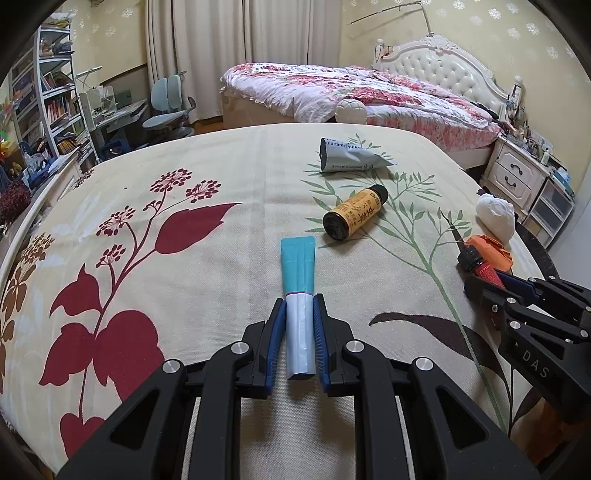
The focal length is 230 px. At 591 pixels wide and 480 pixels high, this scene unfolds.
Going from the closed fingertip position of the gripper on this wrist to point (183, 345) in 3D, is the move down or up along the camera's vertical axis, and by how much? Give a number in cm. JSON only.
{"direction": "down", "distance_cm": 2.3}

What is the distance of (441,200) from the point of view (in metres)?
0.216

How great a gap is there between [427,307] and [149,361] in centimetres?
18.3

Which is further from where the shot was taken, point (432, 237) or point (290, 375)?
point (432, 237)

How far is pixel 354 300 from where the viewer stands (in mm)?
137

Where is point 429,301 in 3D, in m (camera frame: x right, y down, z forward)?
(0.091, 0.037, 0.134)

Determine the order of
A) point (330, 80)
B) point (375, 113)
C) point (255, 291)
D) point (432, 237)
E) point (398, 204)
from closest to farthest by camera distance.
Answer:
1. point (255, 291)
2. point (432, 237)
3. point (398, 204)
4. point (375, 113)
5. point (330, 80)

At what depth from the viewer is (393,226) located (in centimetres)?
18.3

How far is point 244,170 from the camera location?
0.245m

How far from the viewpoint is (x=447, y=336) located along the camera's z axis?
0.116 meters

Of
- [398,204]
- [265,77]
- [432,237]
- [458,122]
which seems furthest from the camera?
[265,77]

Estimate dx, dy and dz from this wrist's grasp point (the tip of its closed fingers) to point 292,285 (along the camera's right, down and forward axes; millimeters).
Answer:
(-2, -14, -4)

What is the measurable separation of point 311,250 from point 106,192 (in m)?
0.314

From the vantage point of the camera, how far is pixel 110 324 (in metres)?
0.116

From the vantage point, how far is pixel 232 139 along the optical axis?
1.048 feet

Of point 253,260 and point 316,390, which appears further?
point 253,260

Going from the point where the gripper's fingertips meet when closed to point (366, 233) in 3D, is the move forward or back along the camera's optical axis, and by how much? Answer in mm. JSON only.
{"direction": "forward", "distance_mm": 46}

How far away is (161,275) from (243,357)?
11.5 cm

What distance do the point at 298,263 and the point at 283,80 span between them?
3.626ft

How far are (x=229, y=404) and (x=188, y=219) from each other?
0.175m

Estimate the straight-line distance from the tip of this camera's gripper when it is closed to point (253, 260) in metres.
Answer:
0.048

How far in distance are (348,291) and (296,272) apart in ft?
0.120

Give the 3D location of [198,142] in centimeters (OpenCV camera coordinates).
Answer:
(-16.3, -17.5, 32.2)

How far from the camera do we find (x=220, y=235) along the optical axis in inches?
6.90

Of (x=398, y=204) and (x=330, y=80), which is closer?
(x=398, y=204)

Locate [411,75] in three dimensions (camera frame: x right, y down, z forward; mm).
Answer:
(1292, -1955, 1759)

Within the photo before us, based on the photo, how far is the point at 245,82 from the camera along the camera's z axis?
1053 mm
